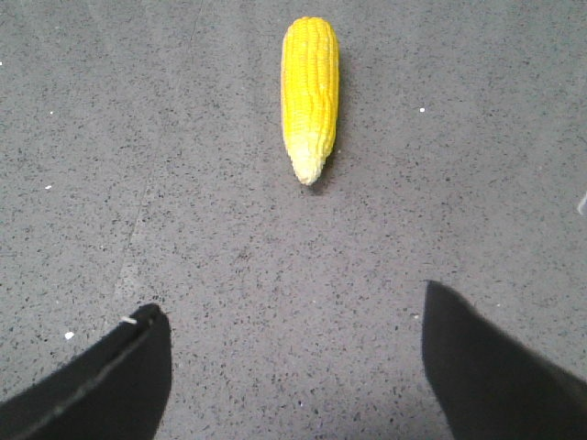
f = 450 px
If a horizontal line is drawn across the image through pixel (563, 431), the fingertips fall above it.
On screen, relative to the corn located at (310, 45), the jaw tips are lower.
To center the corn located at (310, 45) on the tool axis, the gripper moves 1.2 centimeters to the right and 6.6 centimeters up.
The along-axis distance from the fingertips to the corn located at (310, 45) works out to 31.2 centimeters.
